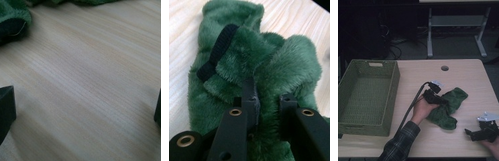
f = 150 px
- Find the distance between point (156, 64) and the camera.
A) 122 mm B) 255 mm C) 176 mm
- A
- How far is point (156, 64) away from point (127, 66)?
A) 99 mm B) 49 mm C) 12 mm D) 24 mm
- D
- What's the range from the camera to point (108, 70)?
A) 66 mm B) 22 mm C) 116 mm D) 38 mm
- C
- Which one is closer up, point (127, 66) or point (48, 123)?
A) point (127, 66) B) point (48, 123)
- B
